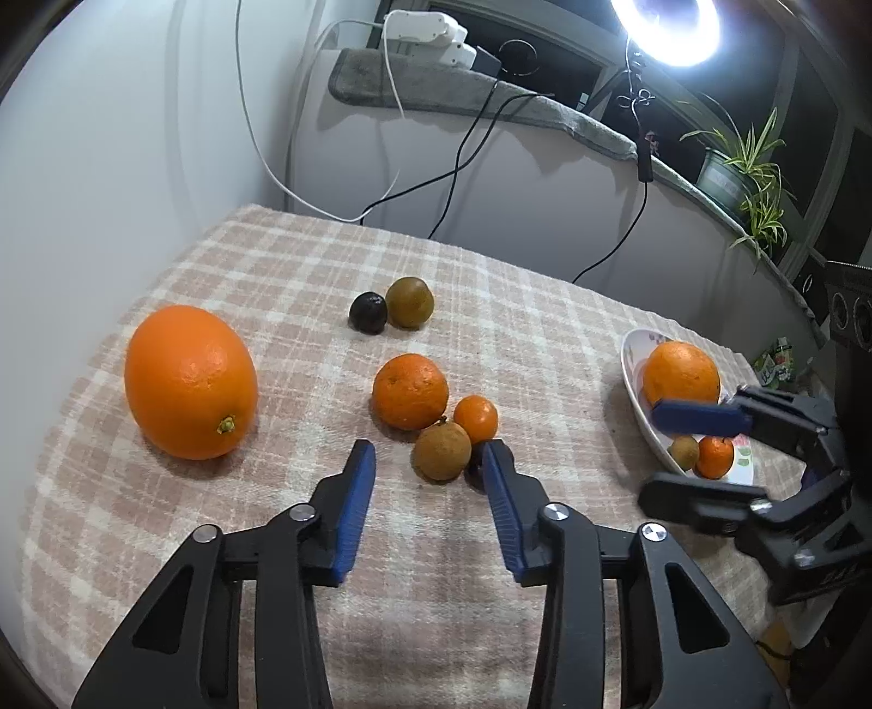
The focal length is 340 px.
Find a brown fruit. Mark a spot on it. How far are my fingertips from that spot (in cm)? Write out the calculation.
Where the fingertips would meet: pixel (428, 449), depth: about 13.1 cm
Brown fruit: pixel (443, 449), depth: about 15.1 cm
Forward = object depth - fingertip depth = 15.1 - 13.1 = 2.0 cm
Right of the fingertips: about 0.7 cm
Down from the fingertips: about 0.5 cm
Total distance = sqrt(forward^2 + right^2 + down^2) = sqrt(2.0^2 + 0.7^2 + 0.5^2) = 2.2 cm
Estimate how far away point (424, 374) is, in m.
0.17
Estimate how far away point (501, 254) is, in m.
0.51
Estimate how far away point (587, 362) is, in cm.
26.1
